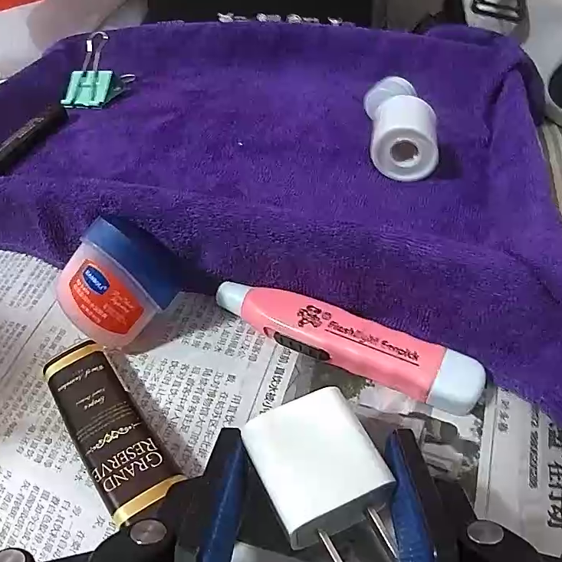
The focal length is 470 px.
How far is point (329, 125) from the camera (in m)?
0.23
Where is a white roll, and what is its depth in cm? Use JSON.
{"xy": [402, 139], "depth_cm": 18.4}
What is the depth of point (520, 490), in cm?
11.8
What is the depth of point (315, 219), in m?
0.13
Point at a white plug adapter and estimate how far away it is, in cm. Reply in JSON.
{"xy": [326, 478], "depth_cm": 10.1}
